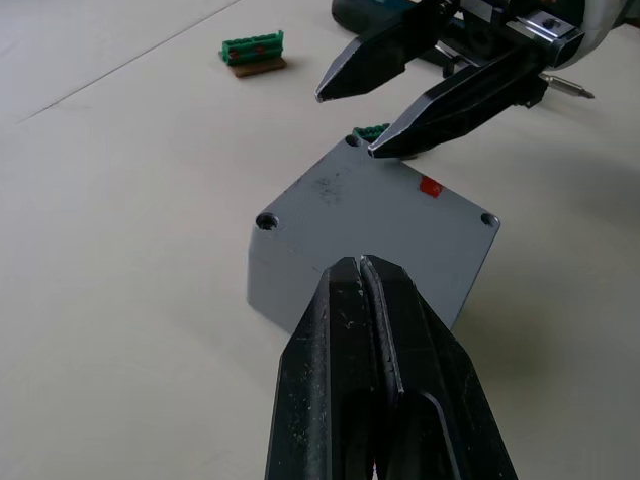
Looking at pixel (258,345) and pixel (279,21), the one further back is pixel (279,21).
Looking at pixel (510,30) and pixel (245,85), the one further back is pixel (245,85).
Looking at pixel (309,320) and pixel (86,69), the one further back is pixel (86,69).
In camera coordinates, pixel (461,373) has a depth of 6 cm.
